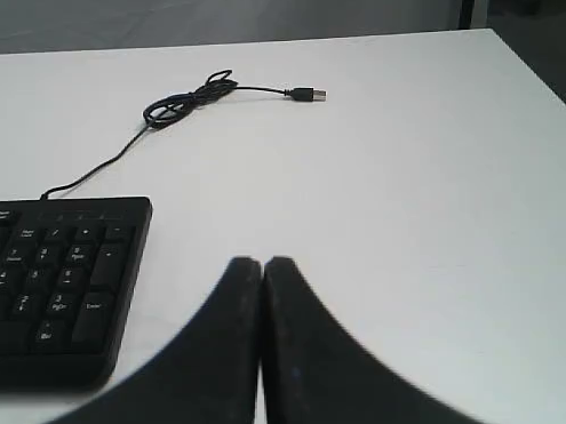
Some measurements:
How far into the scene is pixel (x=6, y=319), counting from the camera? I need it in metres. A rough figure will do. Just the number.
0.28
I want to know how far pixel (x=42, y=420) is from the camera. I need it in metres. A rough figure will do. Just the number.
0.27
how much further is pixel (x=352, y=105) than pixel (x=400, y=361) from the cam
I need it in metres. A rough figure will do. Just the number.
0.21
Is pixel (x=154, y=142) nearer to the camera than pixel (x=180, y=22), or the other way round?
pixel (x=154, y=142)
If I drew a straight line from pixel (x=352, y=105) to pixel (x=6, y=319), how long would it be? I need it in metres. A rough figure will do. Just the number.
0.33
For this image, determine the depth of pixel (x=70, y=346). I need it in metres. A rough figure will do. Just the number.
0.28
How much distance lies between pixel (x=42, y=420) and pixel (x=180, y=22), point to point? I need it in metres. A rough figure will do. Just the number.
0.83
